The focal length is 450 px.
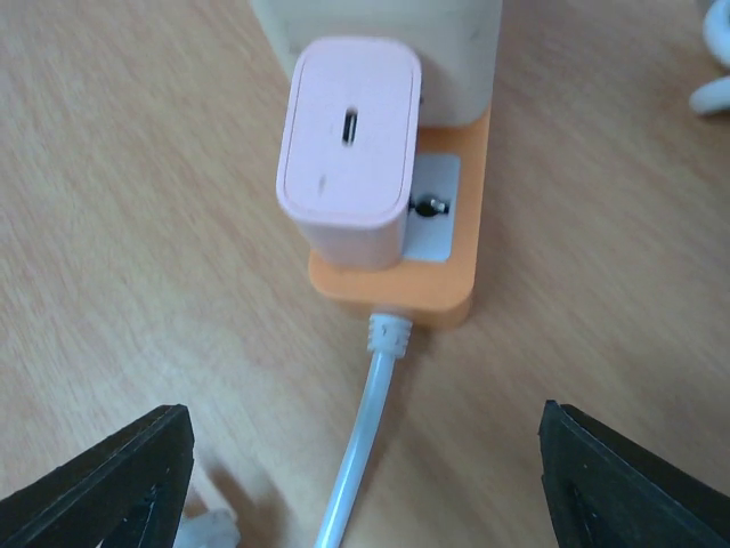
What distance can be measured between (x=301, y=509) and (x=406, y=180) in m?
0.114

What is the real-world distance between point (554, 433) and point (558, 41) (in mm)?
154

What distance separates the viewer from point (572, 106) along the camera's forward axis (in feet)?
0.541

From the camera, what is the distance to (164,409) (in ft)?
0.288

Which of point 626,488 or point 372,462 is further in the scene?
point 372,462

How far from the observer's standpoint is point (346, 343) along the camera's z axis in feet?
0.512

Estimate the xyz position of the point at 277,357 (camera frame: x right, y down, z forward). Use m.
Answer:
(-0.030, 0.031, 0.159)

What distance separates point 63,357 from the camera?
0.175 m

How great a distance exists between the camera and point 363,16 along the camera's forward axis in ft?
0.309

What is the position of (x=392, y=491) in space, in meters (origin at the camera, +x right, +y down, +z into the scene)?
(0.010, 0.070, 0.141)

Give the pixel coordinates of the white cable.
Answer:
(359, 445)

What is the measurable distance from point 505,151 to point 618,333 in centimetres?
7.4

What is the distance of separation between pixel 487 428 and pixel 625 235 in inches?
3.11

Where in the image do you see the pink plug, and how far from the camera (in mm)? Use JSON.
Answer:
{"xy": [349, 160], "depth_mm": 91}

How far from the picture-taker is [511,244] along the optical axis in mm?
155

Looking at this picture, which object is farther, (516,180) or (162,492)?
(516,180)

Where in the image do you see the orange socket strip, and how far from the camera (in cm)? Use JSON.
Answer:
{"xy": [444, 274], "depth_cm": 12.1}

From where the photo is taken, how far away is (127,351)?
0.170 metres

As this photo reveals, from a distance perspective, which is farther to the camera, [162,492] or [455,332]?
[455,332]

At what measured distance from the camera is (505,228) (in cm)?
15.7

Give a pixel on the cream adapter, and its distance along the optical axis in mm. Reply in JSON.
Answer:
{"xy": [376, 30], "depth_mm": 97}
